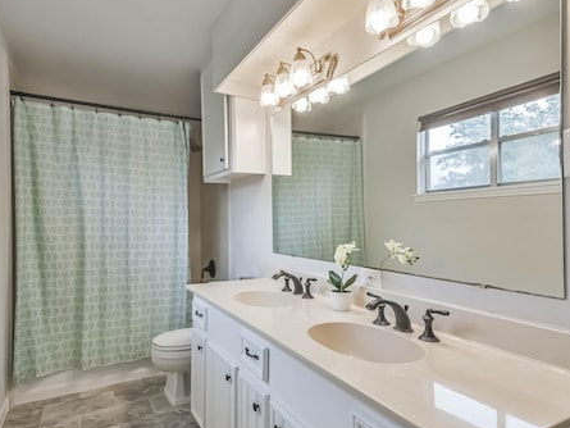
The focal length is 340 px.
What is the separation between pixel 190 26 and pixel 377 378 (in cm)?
230

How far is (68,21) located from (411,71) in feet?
6.88

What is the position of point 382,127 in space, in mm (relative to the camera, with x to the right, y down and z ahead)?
(440, -391, 1562)

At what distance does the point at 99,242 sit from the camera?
254 cm

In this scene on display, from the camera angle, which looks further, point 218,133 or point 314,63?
point 218,133

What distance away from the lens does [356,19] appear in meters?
1.58

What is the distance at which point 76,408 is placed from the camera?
2.24 meters

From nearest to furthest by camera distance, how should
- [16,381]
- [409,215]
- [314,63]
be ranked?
[409,215]
[314,63]
[16,381]

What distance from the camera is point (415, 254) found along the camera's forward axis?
52.7 inches

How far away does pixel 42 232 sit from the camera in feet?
7.71

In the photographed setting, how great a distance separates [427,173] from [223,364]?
123 cm

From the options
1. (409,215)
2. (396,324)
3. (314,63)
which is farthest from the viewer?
(314,63)

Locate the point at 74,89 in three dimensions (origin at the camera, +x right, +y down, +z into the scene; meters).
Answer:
(-1.88, -1.11, 2.96)

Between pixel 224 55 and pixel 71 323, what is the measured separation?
2206 mm

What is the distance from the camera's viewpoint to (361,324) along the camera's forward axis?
129 cm

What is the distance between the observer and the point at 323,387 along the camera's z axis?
3.01 feet

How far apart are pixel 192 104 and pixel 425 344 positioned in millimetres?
3129

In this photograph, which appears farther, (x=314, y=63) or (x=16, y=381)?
(x=16, y=381)

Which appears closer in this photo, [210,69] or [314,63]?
[314,63]

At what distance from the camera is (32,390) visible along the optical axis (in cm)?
232

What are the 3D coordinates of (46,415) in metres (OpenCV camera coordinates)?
(-1.59, 1.35, 2.14)

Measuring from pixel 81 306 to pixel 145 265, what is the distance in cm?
54

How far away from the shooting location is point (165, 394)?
2.41 metres
